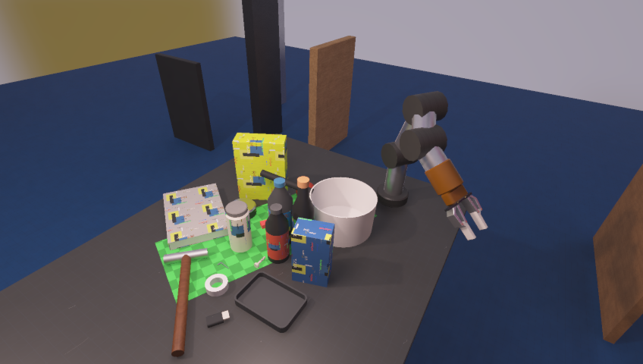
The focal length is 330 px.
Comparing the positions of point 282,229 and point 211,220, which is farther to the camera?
point 211,220

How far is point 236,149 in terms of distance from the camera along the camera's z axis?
1027mm

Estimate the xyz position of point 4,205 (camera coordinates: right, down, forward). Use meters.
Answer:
(-1.921, 0.145, 2.008)

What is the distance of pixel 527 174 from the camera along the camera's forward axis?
8.311 feet

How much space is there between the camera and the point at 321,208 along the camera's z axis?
3.597ft

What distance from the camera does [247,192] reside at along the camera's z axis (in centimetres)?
112.1

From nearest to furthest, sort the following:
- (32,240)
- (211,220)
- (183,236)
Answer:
1. (183,236)
2. (211,220)
3. (32,240)

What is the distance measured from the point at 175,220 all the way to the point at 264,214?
0.265 metres

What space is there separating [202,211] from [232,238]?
0.649 feet

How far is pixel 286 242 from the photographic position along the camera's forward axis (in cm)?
87.7

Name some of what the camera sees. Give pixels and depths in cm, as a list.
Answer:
- bottle [277,235]: 84.4 cm
- box [312,251]: 78.4 cm
- plug [217,318]: 74.8 cm
- hammer [183,294]: 78.1 cm

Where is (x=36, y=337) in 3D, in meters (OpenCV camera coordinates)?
(-0.613, 0.333, 0.711)

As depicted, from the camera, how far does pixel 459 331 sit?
4.691 ft

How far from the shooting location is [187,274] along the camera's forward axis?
83.5 centimetres

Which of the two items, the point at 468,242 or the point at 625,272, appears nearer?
the point at 625,272

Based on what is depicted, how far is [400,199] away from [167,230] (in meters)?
0.732

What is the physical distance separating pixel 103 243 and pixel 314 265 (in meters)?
0.618

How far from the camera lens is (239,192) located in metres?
1.122
